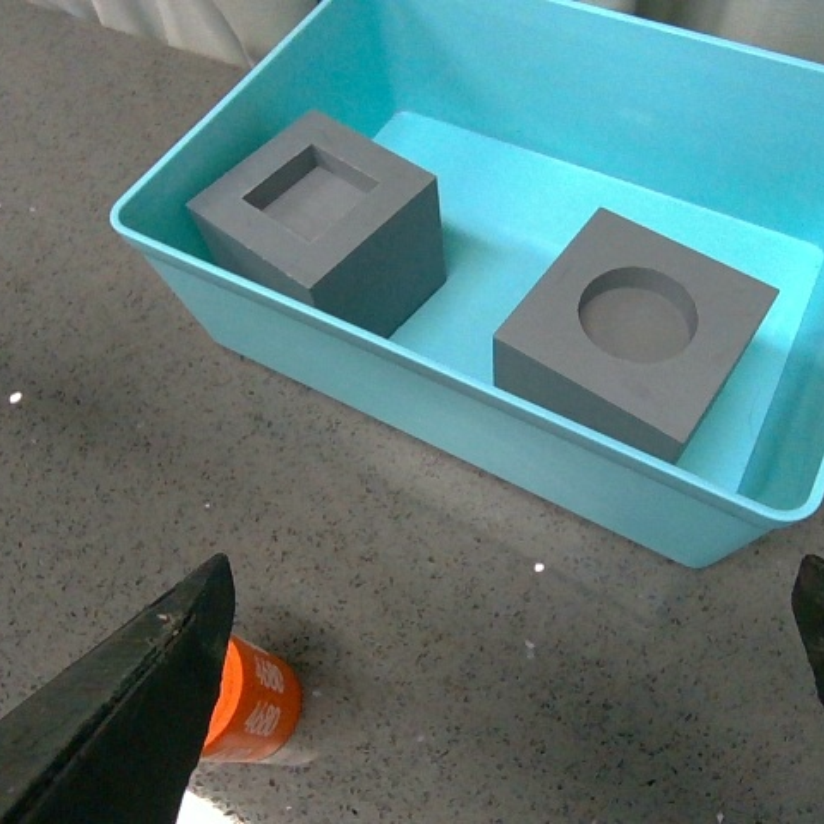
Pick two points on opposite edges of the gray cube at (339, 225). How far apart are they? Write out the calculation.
Actual span ≈ 12.7 cm
Endpoints: (233, 168), (442, 282)
Span in pixels = √((442 − 233)² + (282 − 168)²) = 238 px
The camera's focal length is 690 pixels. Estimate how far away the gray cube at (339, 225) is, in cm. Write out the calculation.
Depth = focal length × actual span / span in pixels = 690 × 12.7 / 238 = 36.8 cm
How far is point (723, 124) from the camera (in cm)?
37.3
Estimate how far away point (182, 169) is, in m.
0.337
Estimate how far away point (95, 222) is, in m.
0.454
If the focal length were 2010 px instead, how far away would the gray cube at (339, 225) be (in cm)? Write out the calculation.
Depth = focal length × actual span / span in pixels = 2010 × 12.7 / 238 = 107.3 cm
